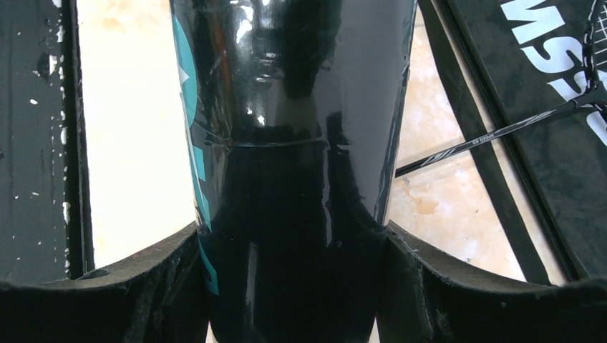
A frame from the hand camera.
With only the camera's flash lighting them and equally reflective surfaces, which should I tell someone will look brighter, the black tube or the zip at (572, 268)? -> the black tube
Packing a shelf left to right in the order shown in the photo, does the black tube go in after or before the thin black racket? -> before
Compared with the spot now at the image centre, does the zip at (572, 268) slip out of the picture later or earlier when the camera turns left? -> earlier
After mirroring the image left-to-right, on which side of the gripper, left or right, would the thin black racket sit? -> left
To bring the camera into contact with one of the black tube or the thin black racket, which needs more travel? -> the thin black racket
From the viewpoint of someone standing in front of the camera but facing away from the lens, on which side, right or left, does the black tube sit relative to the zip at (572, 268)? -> left
